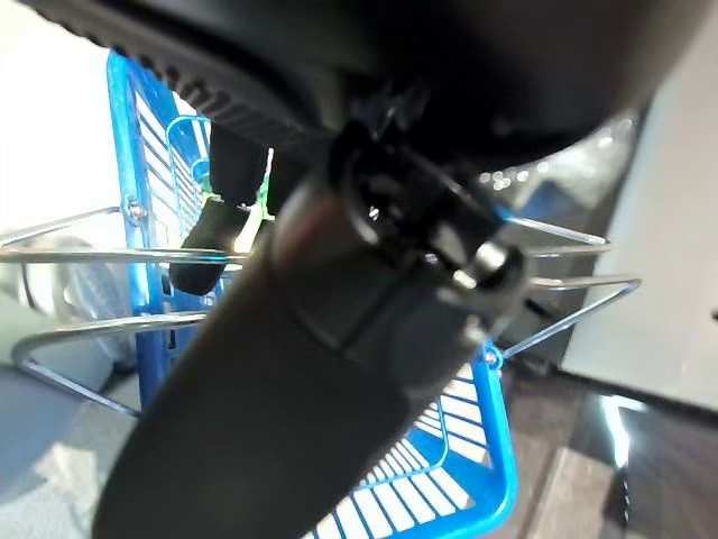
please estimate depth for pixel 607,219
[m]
0.520 m

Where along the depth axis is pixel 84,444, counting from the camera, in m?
0.375 m

